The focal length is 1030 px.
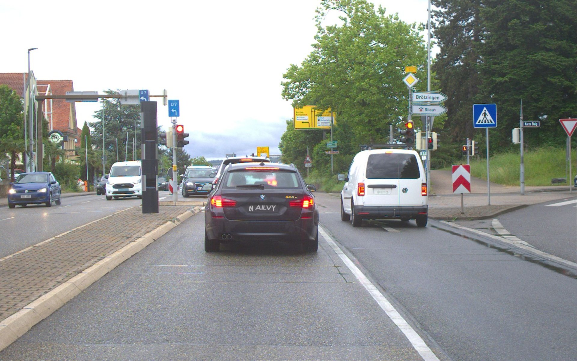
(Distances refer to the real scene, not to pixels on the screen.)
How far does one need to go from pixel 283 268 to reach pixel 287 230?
134 cm

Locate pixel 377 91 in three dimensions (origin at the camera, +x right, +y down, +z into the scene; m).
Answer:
(6.01, -5.68, 68.52)

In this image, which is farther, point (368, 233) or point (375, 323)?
point (368, 233)

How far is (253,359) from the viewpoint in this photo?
7.84 meters

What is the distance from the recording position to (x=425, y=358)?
789 centimetres

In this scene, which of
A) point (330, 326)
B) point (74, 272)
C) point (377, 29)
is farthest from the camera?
point (377, 29)

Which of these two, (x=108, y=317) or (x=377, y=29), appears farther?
(x=377, y=29)

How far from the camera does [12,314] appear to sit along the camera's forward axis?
9.16 m

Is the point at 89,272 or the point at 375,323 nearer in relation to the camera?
the point at 375,323

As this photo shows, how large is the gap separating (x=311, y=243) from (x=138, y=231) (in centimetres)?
464

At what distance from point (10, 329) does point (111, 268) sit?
5.03 m

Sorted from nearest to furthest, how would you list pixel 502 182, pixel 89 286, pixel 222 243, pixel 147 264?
pixel 89 286 → pixel 147 264 → pixel 222 243 → pixel 502 182

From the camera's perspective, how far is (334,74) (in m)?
73.6

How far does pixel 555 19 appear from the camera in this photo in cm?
7376

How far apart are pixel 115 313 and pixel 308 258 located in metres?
6.49

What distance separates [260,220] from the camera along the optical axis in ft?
51.6

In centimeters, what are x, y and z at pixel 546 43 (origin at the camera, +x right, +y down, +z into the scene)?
(1964, -1001, 7794)

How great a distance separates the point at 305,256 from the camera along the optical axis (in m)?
16.3

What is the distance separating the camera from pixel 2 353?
776 cm

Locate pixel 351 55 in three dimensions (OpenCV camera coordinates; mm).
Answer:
(4362, -8104, 69214)

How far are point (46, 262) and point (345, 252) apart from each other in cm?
525

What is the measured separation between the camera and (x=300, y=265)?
14.8 m

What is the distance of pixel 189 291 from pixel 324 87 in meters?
61.4
